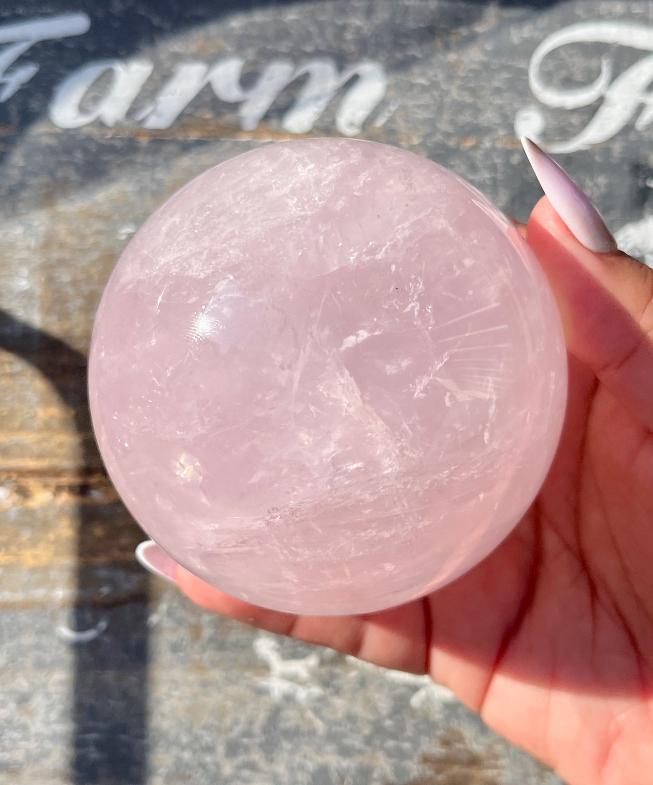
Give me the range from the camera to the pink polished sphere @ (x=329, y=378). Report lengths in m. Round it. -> roughly 0.20 m
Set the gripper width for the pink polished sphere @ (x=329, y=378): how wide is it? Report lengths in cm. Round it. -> roughly 9 cm
